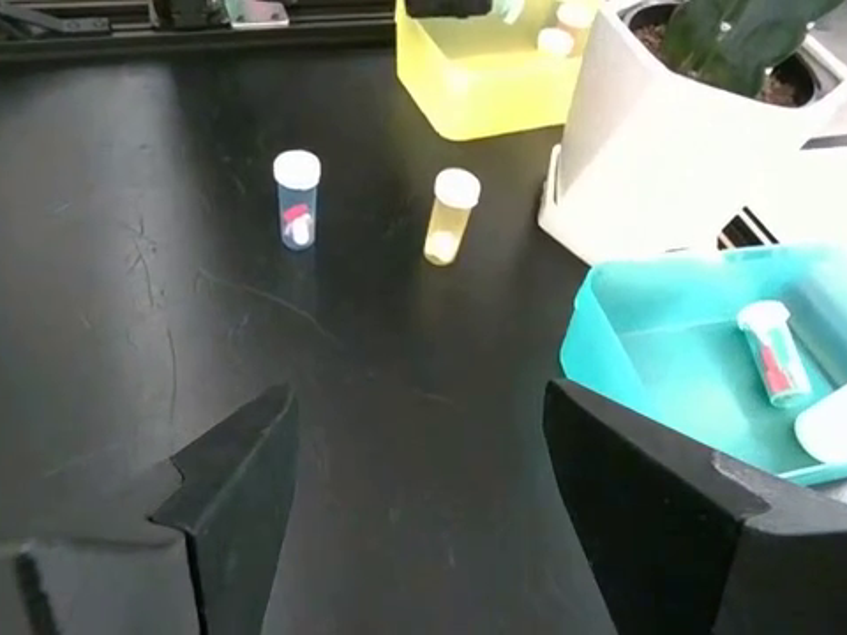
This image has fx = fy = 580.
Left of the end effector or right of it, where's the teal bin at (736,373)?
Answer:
Right
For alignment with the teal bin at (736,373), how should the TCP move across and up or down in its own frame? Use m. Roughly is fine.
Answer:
Right: 0.21 m, down: 0.10 m
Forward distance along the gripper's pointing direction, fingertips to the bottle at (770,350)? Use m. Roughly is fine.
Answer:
0.22 m
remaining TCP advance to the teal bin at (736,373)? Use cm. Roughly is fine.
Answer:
22 cm
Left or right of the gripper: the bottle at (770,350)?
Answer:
Right
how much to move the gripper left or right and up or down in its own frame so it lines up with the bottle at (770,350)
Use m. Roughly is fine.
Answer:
Right: 0.22 m, down: 0.08 m
